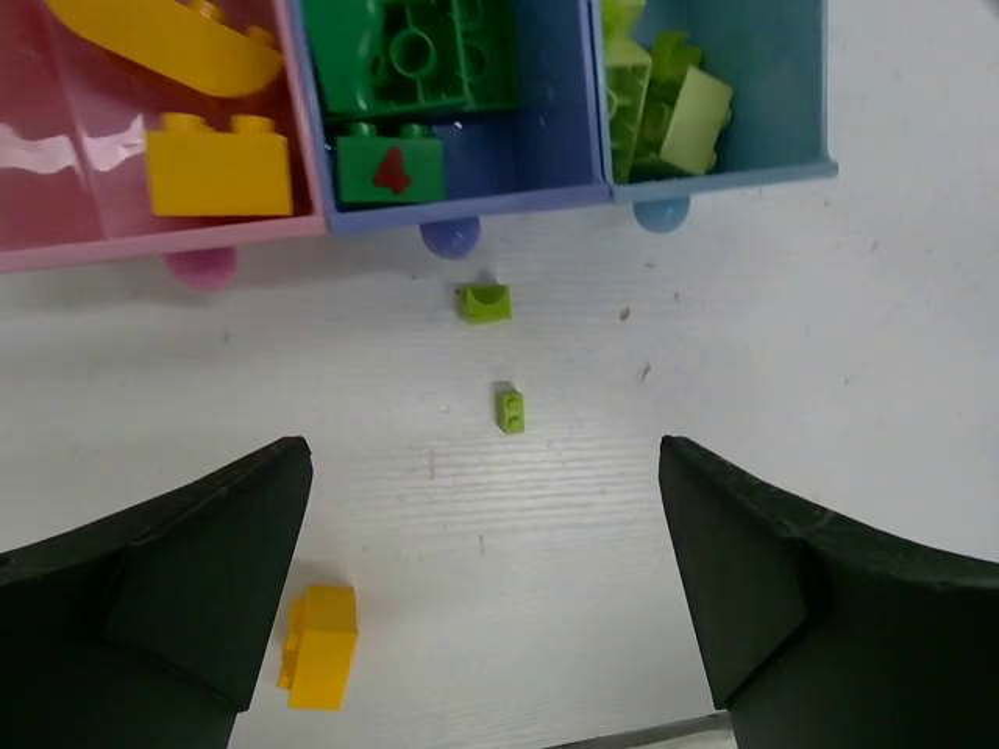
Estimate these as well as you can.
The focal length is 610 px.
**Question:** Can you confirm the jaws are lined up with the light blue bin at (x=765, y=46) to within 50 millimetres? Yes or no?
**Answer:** no

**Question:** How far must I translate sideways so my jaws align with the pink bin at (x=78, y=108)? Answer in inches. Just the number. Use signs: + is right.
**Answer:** -4.9

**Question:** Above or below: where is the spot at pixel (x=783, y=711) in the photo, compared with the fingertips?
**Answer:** below

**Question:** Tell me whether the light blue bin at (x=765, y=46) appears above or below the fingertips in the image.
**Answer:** above

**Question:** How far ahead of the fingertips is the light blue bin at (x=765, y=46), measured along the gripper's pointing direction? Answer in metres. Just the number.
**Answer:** 0.126

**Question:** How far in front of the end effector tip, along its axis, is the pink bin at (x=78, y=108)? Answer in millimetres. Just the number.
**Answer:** 102

